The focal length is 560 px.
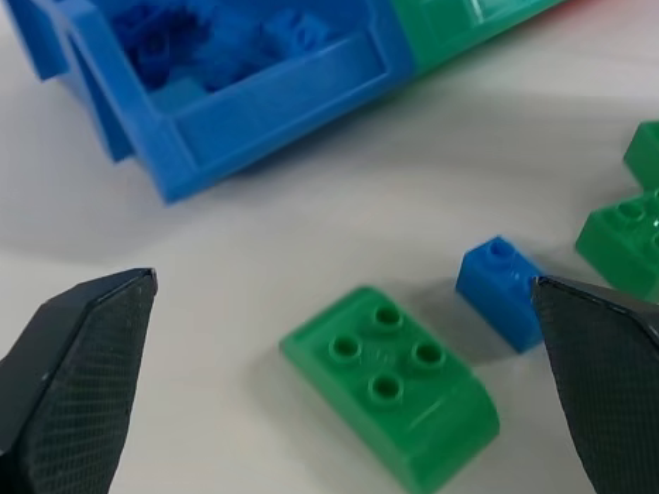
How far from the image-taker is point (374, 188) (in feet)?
0.74

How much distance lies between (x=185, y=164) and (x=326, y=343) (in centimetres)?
8.5

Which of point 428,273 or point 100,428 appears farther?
point 428,273

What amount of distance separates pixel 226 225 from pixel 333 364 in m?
0.08

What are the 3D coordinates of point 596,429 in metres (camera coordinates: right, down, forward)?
(0.039, 0.027, 0.083)

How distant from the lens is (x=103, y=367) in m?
0.07

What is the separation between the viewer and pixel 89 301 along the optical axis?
0.07m

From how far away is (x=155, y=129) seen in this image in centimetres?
19.3

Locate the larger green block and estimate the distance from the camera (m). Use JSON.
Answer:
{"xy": [397, 374], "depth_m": 0.152}

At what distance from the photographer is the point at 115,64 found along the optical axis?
187 mm

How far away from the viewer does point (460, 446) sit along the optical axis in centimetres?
14.5

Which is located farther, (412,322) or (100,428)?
(412,322)

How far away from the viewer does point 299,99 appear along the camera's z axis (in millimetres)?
216

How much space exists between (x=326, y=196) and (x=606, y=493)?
159 mm

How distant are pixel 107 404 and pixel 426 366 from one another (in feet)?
0.31

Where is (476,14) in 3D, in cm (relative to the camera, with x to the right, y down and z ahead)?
(6.7, -10.6, 25.8)

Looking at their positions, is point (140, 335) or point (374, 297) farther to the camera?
point (374, 297)

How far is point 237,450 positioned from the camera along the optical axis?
0.15m
